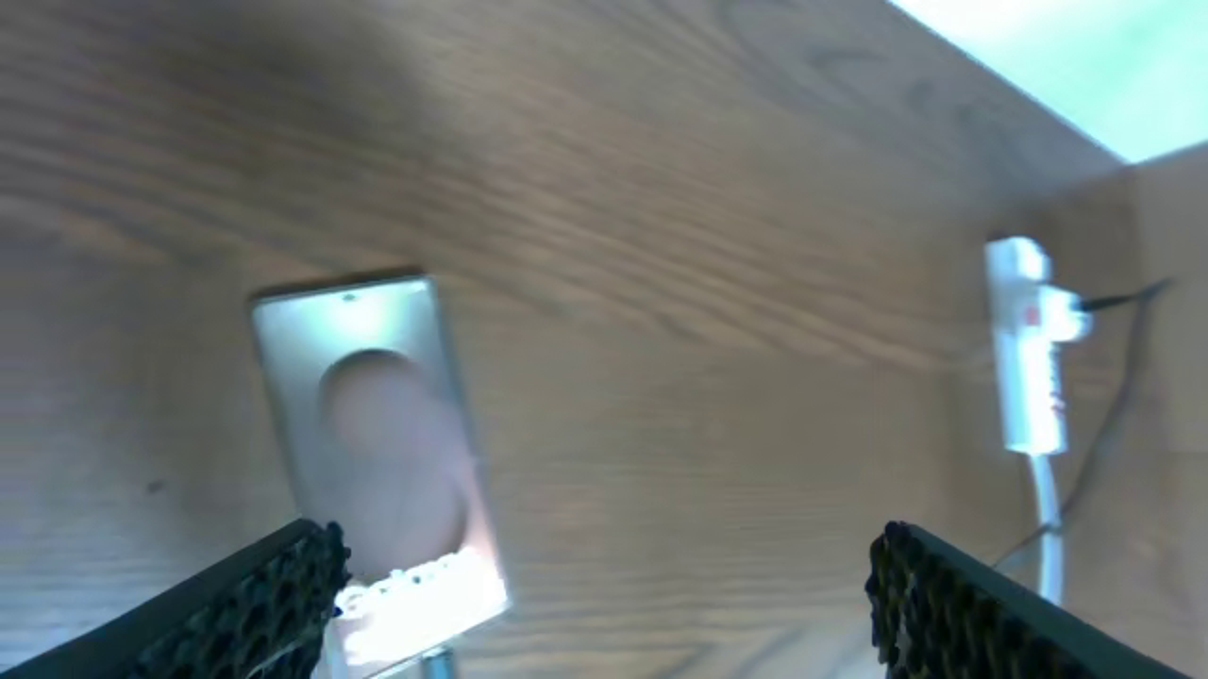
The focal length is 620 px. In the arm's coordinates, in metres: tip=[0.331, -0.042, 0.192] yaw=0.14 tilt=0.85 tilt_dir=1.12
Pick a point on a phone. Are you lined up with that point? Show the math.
Phone: at (378, 434)
Going straight down, the gripper lands at: (355, 502)
Error right in the image ≈ 0.006 m
Error up in the image ≈ 0.028 m
Image right, in the arm's axes = (cos(yaw), sin(yaw)) = (cos(0.14), sin(0.14)) = (0.990, 0.140)
Image up, in the arm's axes = (-sin(yaw), cos(yaw)) = (-0.140, 0.990)
Move = error right · image right + error up · image up = 0.006 · (0.990, 0.140) + 0.028 · (-0.140, 0.990) = (0.002, 0.029) m
Target = tip + move = (0.331, -0.042) + (0.002, 0.029) = (0.333, -0.013) m
Length of the move = √(0.002² + 0.029²) = 0.029 m
Lined up (within 0.02 m)? 0.029 ≥ 0.02, so no
